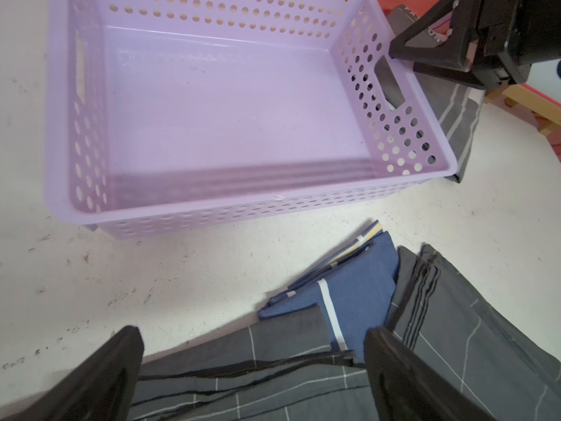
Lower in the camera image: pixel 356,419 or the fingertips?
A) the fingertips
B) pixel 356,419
B
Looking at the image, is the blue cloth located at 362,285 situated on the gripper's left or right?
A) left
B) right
B
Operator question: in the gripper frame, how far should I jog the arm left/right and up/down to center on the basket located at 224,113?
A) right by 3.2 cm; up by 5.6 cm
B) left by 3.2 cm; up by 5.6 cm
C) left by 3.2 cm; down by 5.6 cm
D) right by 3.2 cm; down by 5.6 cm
B
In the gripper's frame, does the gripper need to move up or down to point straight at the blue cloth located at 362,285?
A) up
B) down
B
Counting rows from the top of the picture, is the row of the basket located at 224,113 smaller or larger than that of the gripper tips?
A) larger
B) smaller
B
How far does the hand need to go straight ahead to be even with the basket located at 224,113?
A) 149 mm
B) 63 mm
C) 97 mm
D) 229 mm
D
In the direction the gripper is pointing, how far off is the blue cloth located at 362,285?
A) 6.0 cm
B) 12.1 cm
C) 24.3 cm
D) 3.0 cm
B
